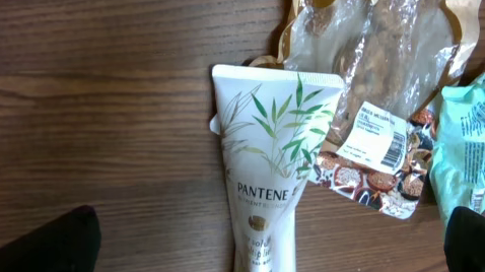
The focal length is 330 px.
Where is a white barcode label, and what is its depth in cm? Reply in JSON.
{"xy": [372, 147], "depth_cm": 21.8}
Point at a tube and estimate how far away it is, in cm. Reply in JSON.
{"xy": [276, 104], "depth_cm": 19.7}
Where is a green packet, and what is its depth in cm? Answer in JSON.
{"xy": [472, 173], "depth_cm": 24.1}
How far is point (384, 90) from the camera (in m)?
0.22
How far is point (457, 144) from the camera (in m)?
0.24
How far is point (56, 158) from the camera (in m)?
0.20
